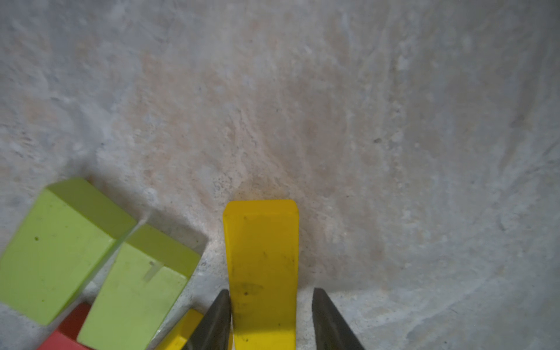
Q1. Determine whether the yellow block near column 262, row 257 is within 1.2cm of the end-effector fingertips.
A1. nope

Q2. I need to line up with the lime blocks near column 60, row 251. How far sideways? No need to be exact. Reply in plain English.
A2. The lateral move that lines the hand up with the lime blocks near column 60, row 251 is 0.09m to the left.

